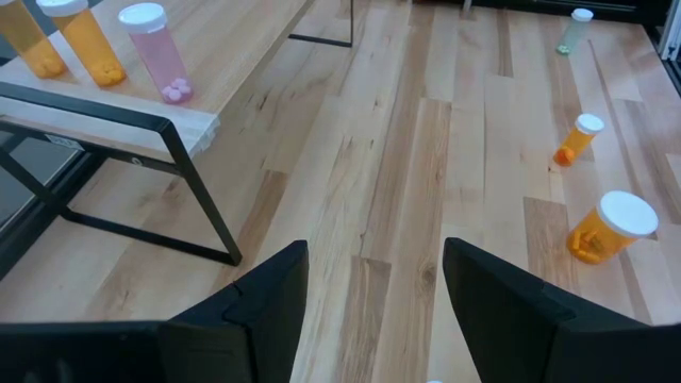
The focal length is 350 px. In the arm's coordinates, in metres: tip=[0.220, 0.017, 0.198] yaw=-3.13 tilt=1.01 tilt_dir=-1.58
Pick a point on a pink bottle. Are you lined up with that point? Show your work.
Pink bottle: pixel (155, 50)
Spot straight below the gripper: (350, 380)
Gap right in the picture ≈ -0.131 m
Gap up in the picture ≈ 0.160 m
Picture right, in the arm's axes = (cos(yaw), sin(yaw)) = (cos(-3.13), sin(-3.13)) = (-1.000, -0.012)
Picture up, in the arm's axes = (-sin(yaw), cos(yaw)) = (0.012, -1.000)
Move = gap right × picture right + gap up × picture up = -0.131 × (-1.000, -0.012) + 0.160 × (0.012, -1.000) = (0.133, -0.158) m
Target = tip + move = (0.220, 0.017) + (0.133, -0.158) = (0.353, -0.141) m
Distance to move = √(0.133² + (-0.158)²) = 0.207 m
Lined up (within 0.02 m)? 0.207 ≥ 0.02, so no
